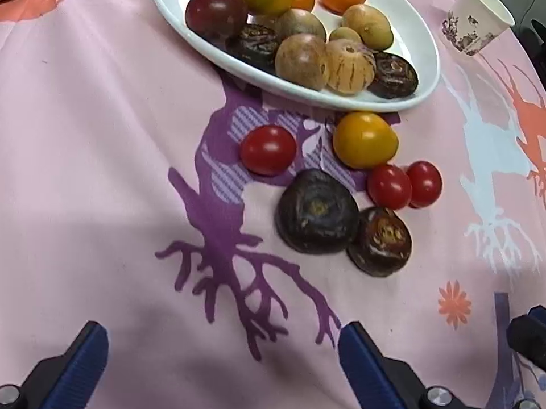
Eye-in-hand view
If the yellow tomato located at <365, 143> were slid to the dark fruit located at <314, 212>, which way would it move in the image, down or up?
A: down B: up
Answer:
A
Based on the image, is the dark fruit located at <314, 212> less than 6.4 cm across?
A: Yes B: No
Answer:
A
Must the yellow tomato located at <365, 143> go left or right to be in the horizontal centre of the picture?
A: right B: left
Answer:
B
